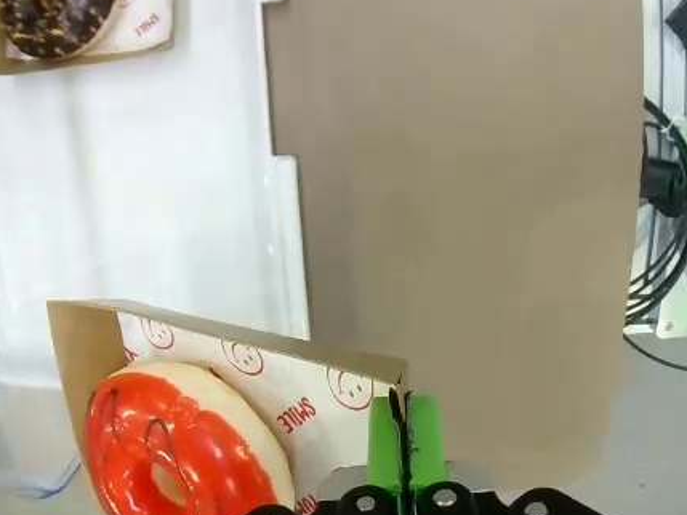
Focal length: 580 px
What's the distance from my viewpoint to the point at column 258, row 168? ~375 millimeters.
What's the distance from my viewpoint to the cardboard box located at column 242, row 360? ~183 millimeters.
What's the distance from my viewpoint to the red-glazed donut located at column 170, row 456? ~171 millimeters.
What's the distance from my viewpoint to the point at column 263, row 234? ~390 millimeters.
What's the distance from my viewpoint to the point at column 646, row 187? ~496 millimeters.
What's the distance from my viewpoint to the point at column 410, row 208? ~397 millimeters.
